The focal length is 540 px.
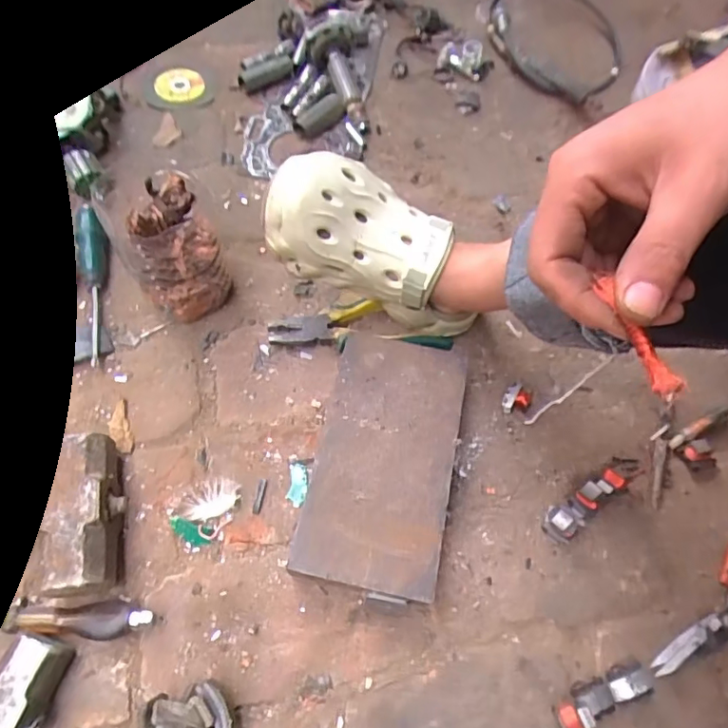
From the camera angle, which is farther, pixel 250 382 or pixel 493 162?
pixel 493 162

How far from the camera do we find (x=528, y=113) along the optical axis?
0.71m

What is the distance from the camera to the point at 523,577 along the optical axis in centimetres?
48.4

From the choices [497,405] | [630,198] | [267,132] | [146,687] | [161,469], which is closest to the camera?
[630,198]

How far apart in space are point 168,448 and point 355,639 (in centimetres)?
23.9

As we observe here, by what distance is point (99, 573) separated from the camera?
0.42 m

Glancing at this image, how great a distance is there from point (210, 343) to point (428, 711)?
385 millimetres

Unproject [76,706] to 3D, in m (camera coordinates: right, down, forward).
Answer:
(-0.222, 0.264, 0.420)

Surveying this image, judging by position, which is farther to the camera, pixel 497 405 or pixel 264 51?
pixel 264 51

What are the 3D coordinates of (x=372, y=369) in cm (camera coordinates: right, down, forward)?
(0.7, 0.5, 49.8)

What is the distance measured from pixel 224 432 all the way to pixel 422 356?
203 mm

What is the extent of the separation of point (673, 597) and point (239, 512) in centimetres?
39.7

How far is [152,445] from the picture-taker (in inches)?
20.07

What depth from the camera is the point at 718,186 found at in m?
0.20

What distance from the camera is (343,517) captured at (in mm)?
443

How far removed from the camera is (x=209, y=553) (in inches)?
19.05

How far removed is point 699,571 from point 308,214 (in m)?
0.47

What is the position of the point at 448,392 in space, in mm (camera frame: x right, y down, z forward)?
(76, 25, 493)

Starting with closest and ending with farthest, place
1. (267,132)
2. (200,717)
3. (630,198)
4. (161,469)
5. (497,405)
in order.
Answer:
(630,198) < (200,717) < (161,469) < (497,405) < (267,132)

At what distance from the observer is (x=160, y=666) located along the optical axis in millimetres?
438

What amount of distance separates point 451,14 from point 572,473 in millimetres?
573

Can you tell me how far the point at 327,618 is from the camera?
46.1 cm

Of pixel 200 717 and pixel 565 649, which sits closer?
pixel 200 717
